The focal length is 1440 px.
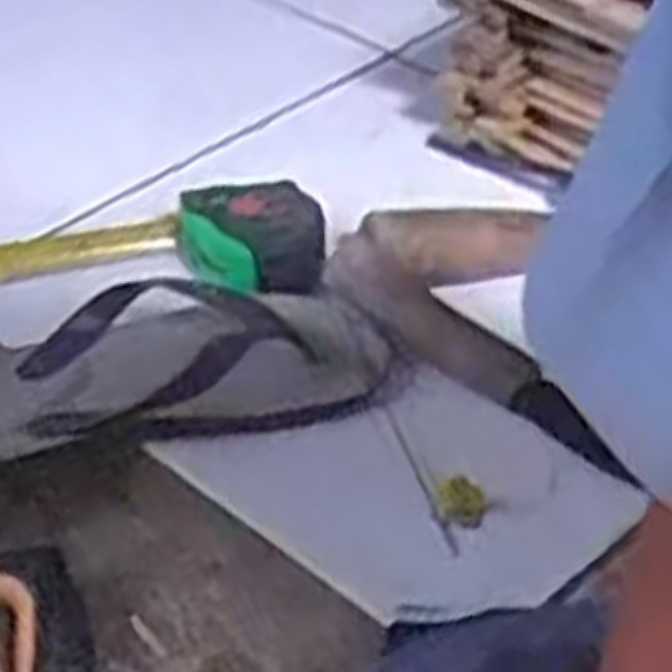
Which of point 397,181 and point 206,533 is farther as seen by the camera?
point 397,181

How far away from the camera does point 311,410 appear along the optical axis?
74.7 cm

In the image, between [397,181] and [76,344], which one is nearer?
[76,344]

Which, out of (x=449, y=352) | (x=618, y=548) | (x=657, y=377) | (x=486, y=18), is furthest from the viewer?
(x=486, y=18)

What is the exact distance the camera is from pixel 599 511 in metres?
0.69

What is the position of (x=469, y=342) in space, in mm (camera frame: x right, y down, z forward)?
(70, 4, 772)

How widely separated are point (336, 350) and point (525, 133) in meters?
0.24

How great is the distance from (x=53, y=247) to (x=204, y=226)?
0.310 feet

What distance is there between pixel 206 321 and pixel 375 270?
0.10 metres

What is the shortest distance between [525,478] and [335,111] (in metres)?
0.35

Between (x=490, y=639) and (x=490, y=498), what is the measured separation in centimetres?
17.4

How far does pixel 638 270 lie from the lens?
1.145ft

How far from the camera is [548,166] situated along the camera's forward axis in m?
0.92

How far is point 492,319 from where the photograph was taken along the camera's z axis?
2.612ft

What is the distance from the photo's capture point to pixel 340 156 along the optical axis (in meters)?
0.93

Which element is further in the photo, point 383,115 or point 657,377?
point 383,115

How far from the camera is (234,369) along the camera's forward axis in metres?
0.73

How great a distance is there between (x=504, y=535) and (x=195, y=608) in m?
0.16

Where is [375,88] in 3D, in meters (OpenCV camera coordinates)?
(0.026, -0.163, 0.973)

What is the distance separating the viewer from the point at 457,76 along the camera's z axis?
2.968 feet

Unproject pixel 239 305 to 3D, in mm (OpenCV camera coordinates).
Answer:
(-52, -16, 785)

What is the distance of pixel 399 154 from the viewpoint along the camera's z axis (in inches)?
36.85

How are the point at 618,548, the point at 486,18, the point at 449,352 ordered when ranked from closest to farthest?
the point at 618,548 → the point at 449,352 → the point at 486,18
